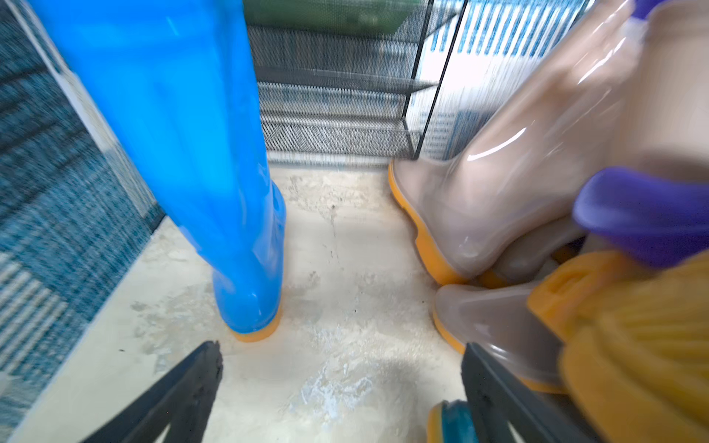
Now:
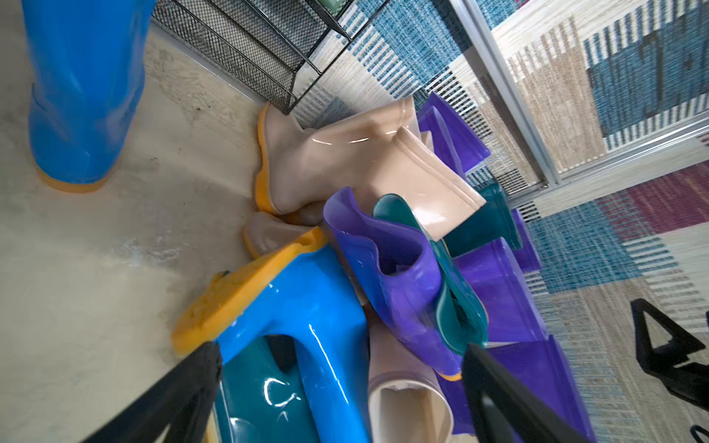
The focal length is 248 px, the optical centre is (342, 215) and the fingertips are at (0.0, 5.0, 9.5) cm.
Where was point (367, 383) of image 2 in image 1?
out of view
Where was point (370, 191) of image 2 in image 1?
[651, 157]
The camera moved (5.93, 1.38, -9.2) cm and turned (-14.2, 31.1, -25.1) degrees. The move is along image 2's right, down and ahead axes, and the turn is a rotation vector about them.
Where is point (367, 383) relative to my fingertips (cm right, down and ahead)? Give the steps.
Same point in image 1: out of view, so can't triangulate
Depth ≈ 29.8 cm
Right of the camera ≈ 3.0 cm
Down from the camera ≈ 18.9 cm
Offset = (right, down, depth) − fingertips = (3.0, 18.9, 29.8) − (0.0, 5.0, 9.5) = (3.0, 13.9, 20.3) cm
Between the fingers? no
